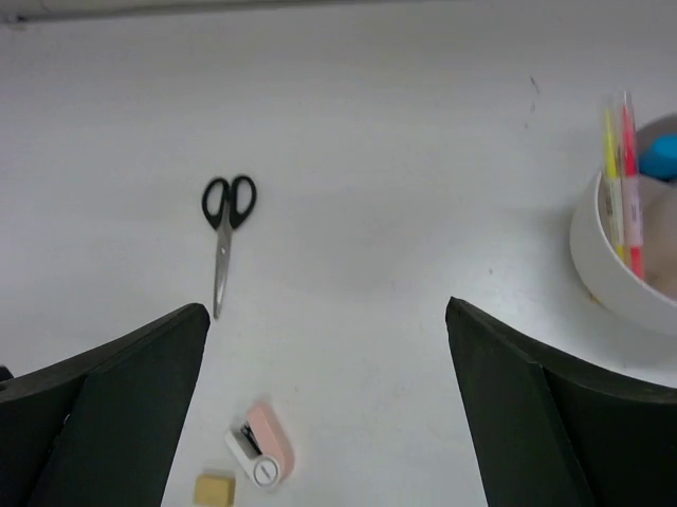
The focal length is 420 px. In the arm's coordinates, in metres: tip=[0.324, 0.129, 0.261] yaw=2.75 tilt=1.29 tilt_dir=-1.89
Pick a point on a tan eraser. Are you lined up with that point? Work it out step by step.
Tan eraser: pixel (215, 490)
Going straight down, the gripper lands at: (402, 382)
Gap right in the image ≈ -0.164 m
Gap up in the image ≈ -0.084 m
Image right, in the arm's axes = (cos(yaw), sin(yaw)) = (cos(2.75), sin(2.75)) = (-0.924, 0.382)
Image up, in the arm's axes = (-sin(yaw), cos(yaw)) = (-0.382, -0.924)
Move = gap right × image right + gap up × image up = -0.164 × (-0.924, 0.382) + (-0.084) × (-0.382, -0.924) = (0.184, 0.015) m
Target = tip + move = (0.324, 0.129) + (0.184, 0.015) = (0.508, 0.144) m
Length of the move = √(0.184² + 0.015²) = 0.185 m
Lined up (within 0.02 m)? 0.185 ≥ 0.02, so no
